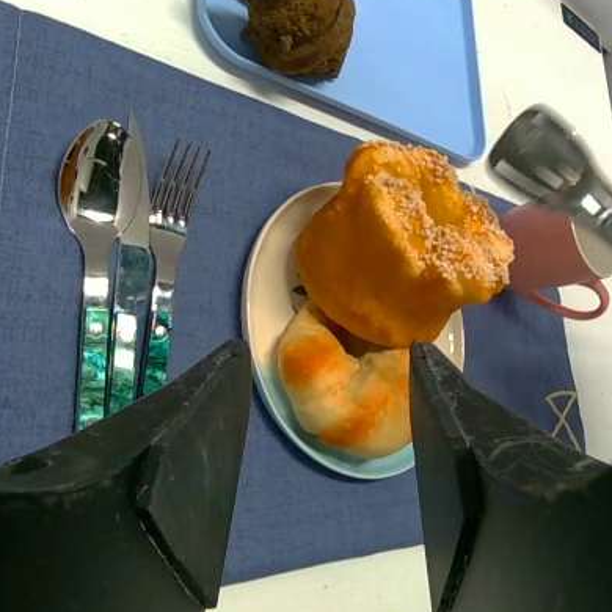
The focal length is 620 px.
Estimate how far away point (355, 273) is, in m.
0.355
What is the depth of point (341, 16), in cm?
39.5
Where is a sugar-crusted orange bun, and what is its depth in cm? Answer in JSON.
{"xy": [405, 247], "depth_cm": 33.5}
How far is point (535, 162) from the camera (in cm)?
34.3
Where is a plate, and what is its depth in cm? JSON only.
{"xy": [270, 302], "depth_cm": 38.7}
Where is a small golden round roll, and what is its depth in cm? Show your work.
Position in the image: (347, 396)
Edges: (320, 439), (367, 345)
Size in pixels = √((367 − 320)² + (439 − 345)²) = 105 px
True size ≈ 6.7 cm
Depth = focal length × true size ÷ size in pixels = 620 × 6.7 ÷ 105 = 39.6 cm
